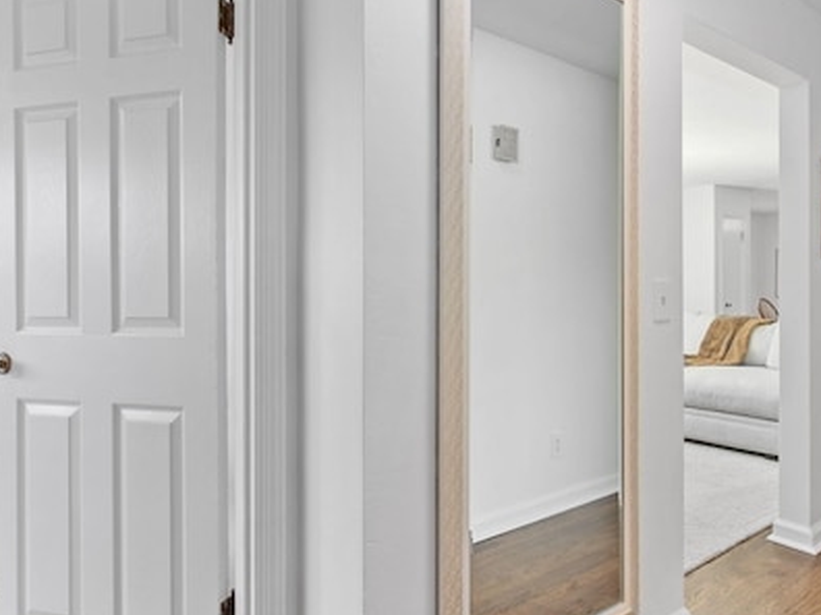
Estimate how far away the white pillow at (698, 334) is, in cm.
605.9
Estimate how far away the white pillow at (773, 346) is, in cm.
548.0
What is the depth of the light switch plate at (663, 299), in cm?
215.0
